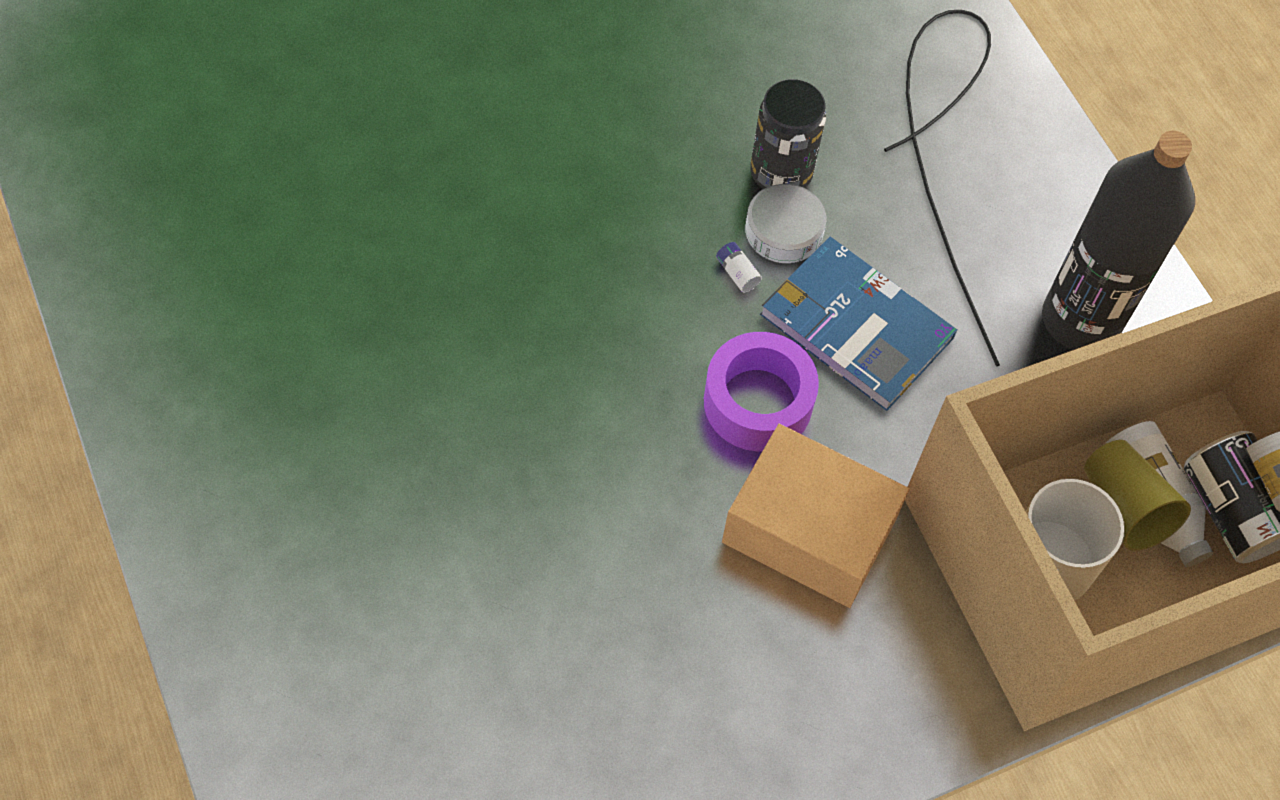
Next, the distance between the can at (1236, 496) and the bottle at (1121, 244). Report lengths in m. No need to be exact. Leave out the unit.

0.3

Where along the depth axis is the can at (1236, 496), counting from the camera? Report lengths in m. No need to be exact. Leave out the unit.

1.6

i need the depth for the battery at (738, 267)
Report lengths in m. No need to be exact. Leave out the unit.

1.8

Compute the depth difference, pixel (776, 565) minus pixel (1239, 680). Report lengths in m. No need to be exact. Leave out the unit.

-0.9

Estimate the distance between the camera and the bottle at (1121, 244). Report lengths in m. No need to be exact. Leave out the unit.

1.6

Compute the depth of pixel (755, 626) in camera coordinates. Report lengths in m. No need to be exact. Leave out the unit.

1.6

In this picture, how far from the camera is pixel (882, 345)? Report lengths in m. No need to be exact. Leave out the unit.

1.8

